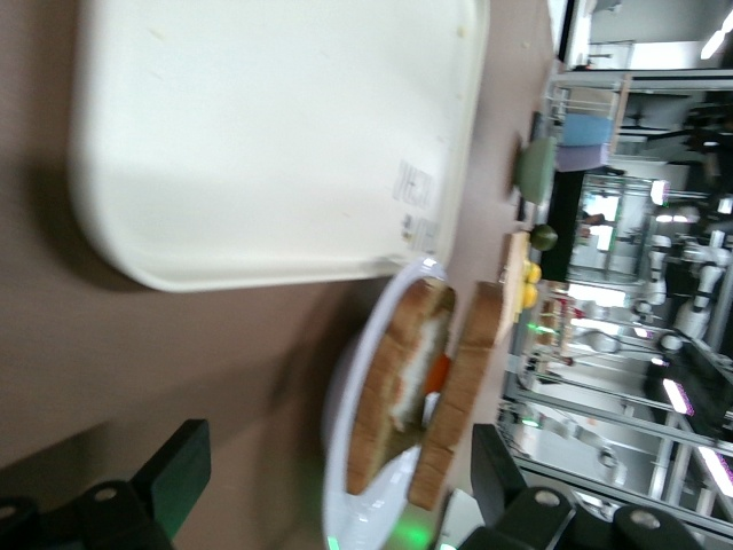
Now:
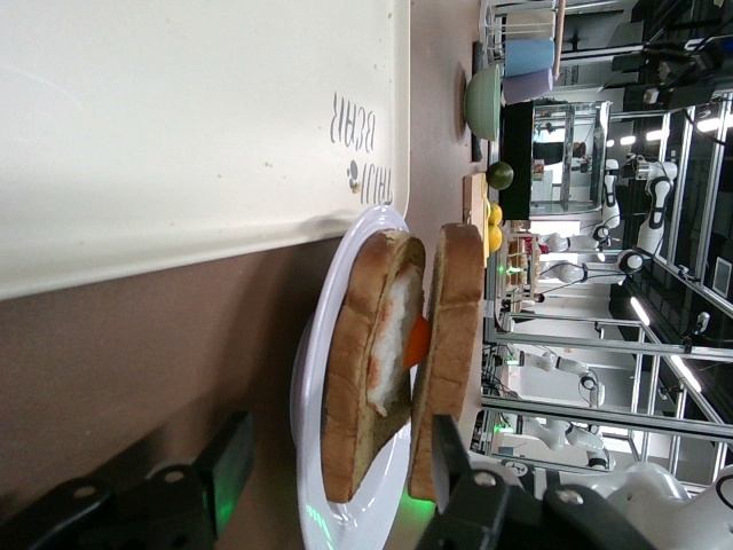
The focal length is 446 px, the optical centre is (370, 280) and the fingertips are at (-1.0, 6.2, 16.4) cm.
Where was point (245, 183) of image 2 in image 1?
[328, 228]
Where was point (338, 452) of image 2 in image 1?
[359, 452]
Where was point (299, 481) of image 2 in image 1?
[326, 469]
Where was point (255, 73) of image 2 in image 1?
[349, 147]
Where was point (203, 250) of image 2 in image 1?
[291, 275]
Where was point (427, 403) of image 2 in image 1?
[436, 424]
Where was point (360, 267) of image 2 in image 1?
[401, 304]
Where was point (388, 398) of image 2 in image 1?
[405, 416]
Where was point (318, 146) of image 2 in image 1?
[384, 201]
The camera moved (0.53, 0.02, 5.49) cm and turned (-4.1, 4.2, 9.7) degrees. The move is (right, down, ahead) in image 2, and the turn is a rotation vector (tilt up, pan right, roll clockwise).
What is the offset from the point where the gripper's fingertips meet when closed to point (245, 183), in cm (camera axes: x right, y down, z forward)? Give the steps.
Match in image 1: (328, 228)
Lens distortion: small
With the camera's turn undone = (328, 228) rotated by (4.1, -4.2, -9.7) degrees = (283, 206)
Parallax in x = 283 - 245 = 38 px
Pixels from centre = 283 - 370 = -87 px
Depth = (focal length × move right - pixels from centre × move ahead) / parallax = (446 × 0.53 - (-87) × 5.49) / 38 = (236.38 - (-477.63)) / 38 = 714.01 / 38 = 18.8 cm
Right of the camera = (x - centre x) × depth / focal length = (245 - 370) × 18.8 / 446 = -5.3 cm
Down from the camera = (y - centre y) × depth / focal length = (183 - 280) × 18.8 / 446 = -4.1 cm
Offset = (right, down, depth) - fingertips = (-5.3, -4.1, 18.8) - (-1.0, 6.2, 16.4) = (-4.3, -10.3, 2.4) cm
Between the fingers? no
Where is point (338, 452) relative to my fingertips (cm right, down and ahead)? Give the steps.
Match in image 1: (359, 452)
Lens distortion: small
With the camera's turn undone = (359, 452) rotated by (4.1, -4.2, -9.7) degrees = (353, 419)
Parallax in y = 419 - 452 = -33 px
Pixels from centre = 419 - 280 = 139 px
Depth = (focal length × move down - pixels from centre × move ahead) / parallax = (446 × 0.02 - 139 × 5.49) / (-33) = (8.92 - 763.11) / (-33) = -754.19 / (-33) = 22.9 cm
Right of the camera = (x - centre x) × depth / focal length = (338 - 370) × 22.9 / 446 = -1.6 cm
Down from the camera = (y - centre y) × depth / focal length = (452 - 280) × 22.9 / 446 = 8.8 cm
Offset = (right, down, depth) - fingertips = (-1.6, 8.8, 22.9) - (-1.0, 6.2, 16.4) = (-0.6, 2.6, 6.5) cm
Between the fingers? no
